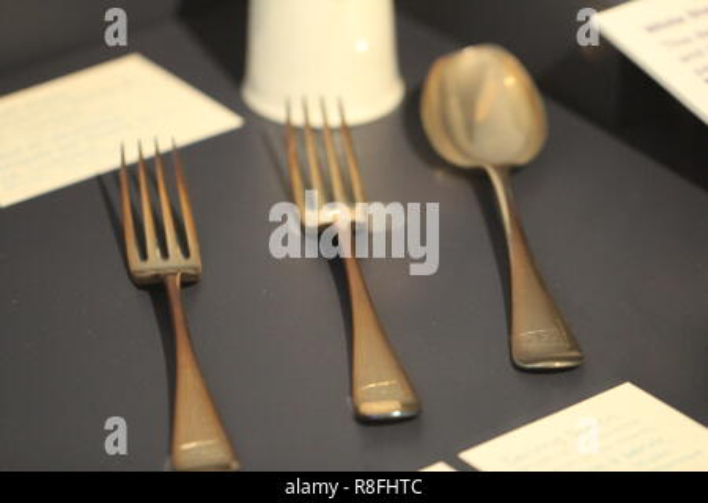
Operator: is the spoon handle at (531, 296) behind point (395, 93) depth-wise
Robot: no
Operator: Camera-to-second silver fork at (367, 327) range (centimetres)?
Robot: about 97.1 cm
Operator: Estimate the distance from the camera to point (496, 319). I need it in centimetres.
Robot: about 99.4 cm
